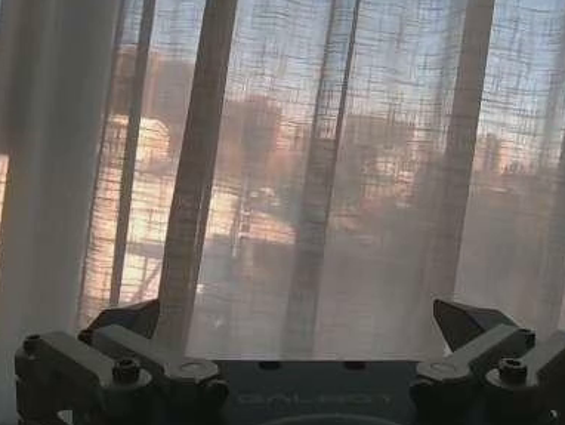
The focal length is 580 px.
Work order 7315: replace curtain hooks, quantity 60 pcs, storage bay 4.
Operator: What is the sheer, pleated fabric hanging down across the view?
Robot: It is a curtain.
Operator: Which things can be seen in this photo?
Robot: A dark gripper with two jaws, sheer curtains, and buildings and sky outside.
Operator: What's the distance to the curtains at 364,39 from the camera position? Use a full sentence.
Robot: Seen from the camera, the curtains at 364,39 lie at a depth of 53.8 cm.
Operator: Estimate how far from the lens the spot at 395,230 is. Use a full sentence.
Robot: The camera sees the spot at 395,230 at a depth of 55.1 cm.
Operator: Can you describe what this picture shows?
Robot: A dark robotic gripper is held in front of sheer curtains, with sunlit buildings and a blue sky visible through the fabric.
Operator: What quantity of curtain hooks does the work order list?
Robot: 60 pcs
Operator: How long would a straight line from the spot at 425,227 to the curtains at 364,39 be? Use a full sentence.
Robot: The vector from the spot at 425,227 to the curtains at 364,39 has a length of 18.7 cm.
